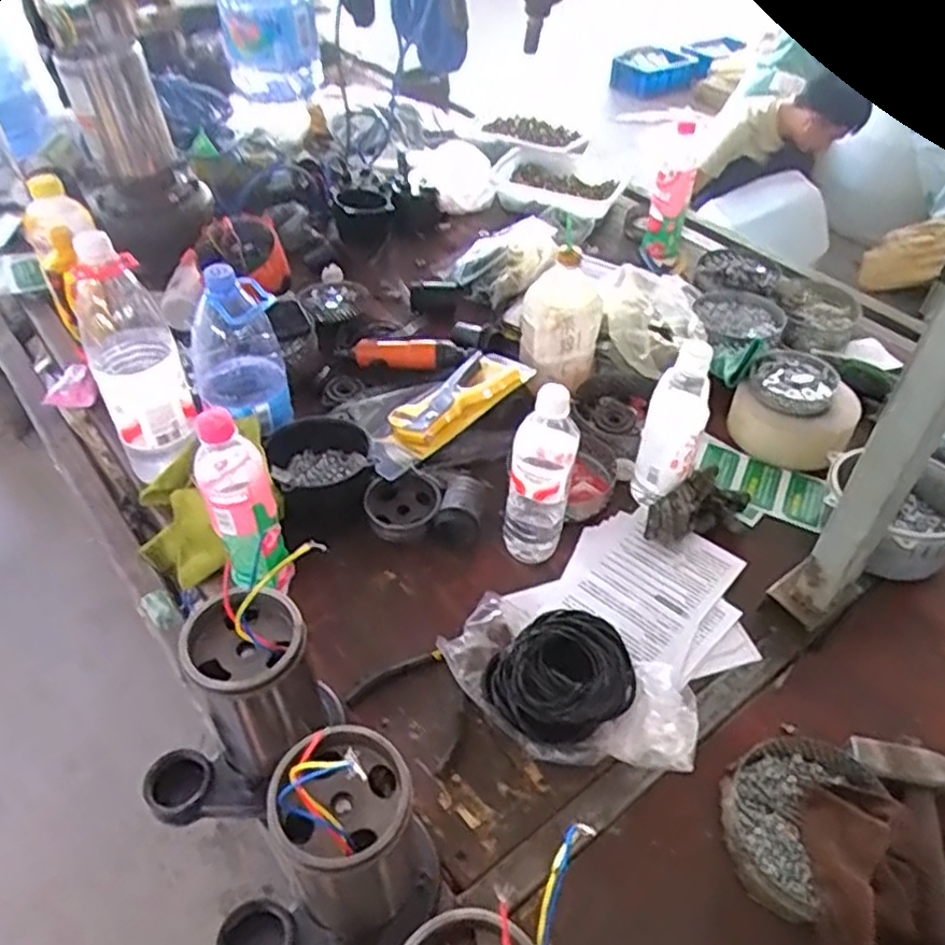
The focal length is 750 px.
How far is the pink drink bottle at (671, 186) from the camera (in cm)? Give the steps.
Edge pixels: (689, 120), (653, 269)
Real size ≈ 25.4 cm
Size in the image = √((689 − 653)² + (269 − 120)²) = 153 px
Depth = focal length × real size ÷ size in the image = 750 × 25.4 ÷ 153 = 124.5 cm
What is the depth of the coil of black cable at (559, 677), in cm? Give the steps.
Edge pixels: (512, 728), (616, 630)
Real size ≈ 13.4 cm
Size in the image = √((616 − 512)² + (728 − 630)²) = 143 px
Depth = focal length × real size ÷ size in the image = 750 × 13.4 ÷ 143 = 70.3 cm
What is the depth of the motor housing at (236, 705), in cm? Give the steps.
Edge pixels: (263, 590), (263, 818)
Real size ≈ 18.1 cm
Size in the image = 818 − 590 = 228 px
Depth = focal length × real size ÷ size in the image = 750 × 18.1 ÷ 228 = 59.5 cm
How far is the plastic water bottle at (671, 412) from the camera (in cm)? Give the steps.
Edge pixels: (702, 340), (647, 507)
Real size ≈ 19.7 cm
Size in the image = √((702 − 647)² + (507 − 340)²) = 176 px
Depth = focal length × real size ÷ size in the image = 750 × 19.7 ÷ 176 = 83.9 cm
